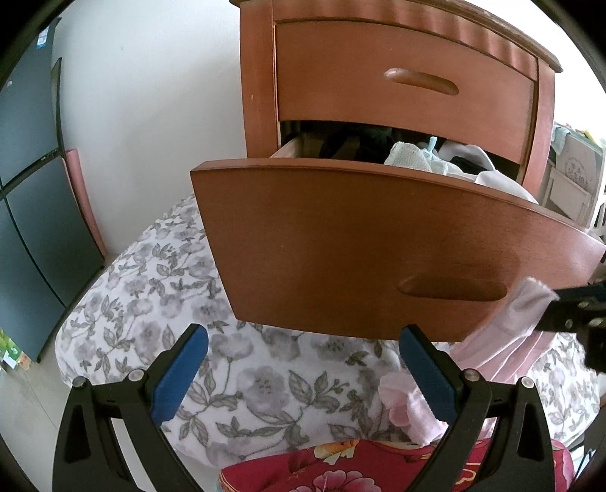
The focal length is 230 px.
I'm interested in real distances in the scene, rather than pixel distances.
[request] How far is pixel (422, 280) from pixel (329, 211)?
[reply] 3.0 inches.
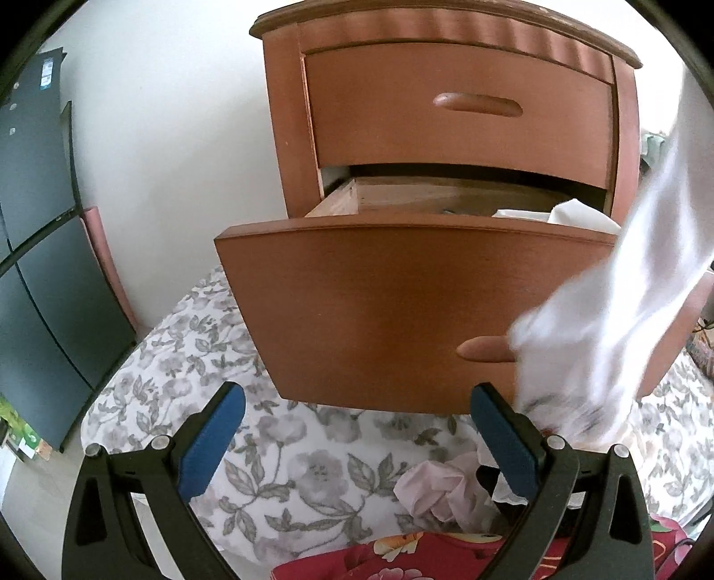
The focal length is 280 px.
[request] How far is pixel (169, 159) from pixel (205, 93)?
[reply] 10.5 inches.
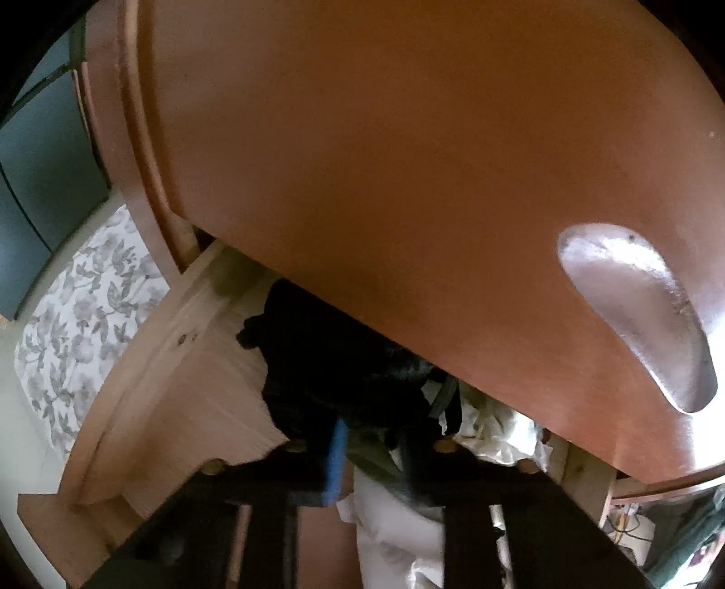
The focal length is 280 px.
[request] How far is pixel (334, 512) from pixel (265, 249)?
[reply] 6.3 inches.
